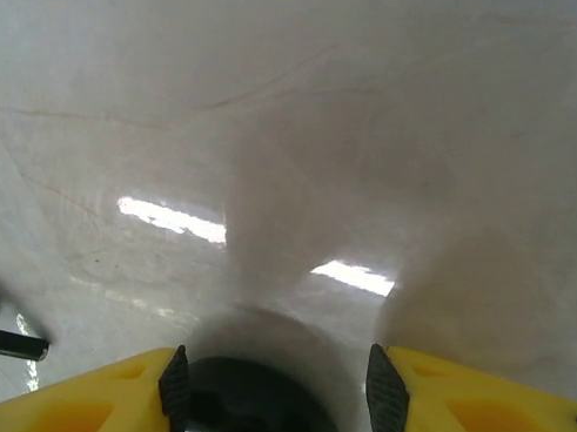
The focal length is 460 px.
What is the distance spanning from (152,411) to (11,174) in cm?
6.7

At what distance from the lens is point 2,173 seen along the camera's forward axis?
104 mm

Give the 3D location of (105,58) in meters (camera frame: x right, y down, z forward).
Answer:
(-0.034, -0.029, 0.082)

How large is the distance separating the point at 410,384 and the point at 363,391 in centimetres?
3.3

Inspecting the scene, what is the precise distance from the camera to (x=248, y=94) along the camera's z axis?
0.078 metres

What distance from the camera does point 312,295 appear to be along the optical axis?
3.73 inches

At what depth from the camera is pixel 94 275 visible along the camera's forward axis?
111mm

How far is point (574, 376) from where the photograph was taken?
0.086 meters

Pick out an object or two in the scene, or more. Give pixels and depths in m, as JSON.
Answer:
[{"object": "black charging case", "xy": [259, 419], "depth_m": 0.092}]

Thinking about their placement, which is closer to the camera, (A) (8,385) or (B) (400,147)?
(B) (400,147)

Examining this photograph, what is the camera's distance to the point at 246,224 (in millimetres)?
91

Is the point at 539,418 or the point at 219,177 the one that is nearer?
the point at 539,418

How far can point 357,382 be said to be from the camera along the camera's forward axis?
10.3 centimetres

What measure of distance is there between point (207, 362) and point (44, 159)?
0.058m

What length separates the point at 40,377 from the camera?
142 millimetres

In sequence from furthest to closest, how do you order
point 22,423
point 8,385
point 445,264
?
1. point 8,385
2. point 445,264
3. point 22,423

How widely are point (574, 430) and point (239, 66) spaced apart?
0.070 meters

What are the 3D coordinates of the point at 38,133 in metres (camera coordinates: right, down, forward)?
(-0.053, -0.018, 0.095)
